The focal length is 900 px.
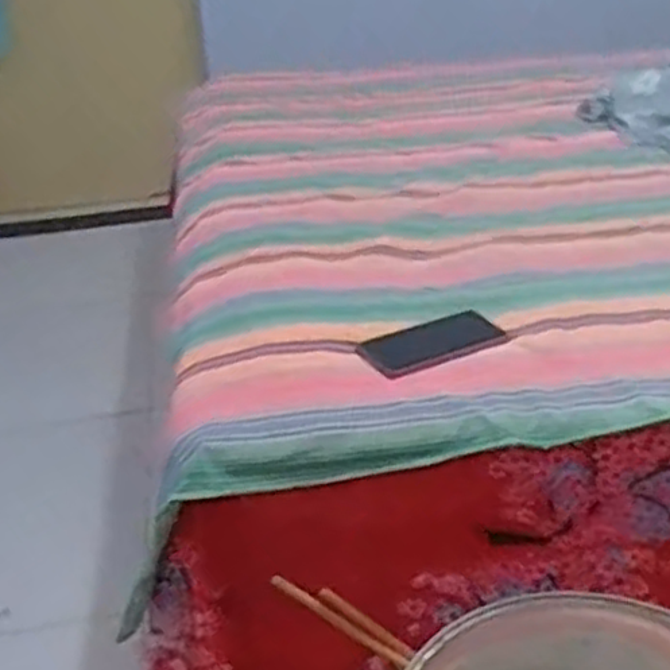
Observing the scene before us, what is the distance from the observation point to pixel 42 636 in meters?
1.275

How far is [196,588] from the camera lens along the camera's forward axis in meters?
0.906

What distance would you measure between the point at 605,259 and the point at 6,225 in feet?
6.789

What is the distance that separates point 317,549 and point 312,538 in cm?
1.5

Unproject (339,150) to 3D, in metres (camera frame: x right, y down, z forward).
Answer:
(0.008, -0.361, 1.770)

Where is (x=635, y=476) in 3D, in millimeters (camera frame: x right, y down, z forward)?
(316, 149, 952)

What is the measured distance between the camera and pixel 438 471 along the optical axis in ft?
2.952

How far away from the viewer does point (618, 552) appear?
3.260 feet

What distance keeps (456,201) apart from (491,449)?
602 mm

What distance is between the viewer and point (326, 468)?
0.898m

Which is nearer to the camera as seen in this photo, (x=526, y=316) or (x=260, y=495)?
(x=260, y=495)

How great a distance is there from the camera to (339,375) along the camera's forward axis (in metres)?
0.972

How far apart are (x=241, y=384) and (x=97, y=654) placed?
0.463 metres

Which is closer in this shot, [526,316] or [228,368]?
[228,368]

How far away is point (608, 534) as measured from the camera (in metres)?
0.983

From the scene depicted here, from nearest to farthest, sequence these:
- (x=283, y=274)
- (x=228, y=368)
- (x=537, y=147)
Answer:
(x=228, y=368) → (x=283, y=274) → (x=537, y=147)

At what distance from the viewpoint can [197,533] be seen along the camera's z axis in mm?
883

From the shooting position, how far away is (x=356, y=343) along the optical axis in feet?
3.367

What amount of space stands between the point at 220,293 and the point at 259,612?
1.495ft

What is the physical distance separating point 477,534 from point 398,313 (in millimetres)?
286

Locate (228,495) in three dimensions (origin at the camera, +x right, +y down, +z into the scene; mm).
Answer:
(-104, 157, 884)

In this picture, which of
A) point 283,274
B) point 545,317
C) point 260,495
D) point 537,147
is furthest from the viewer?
point 537,147

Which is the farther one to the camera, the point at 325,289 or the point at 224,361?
the point at 325,289
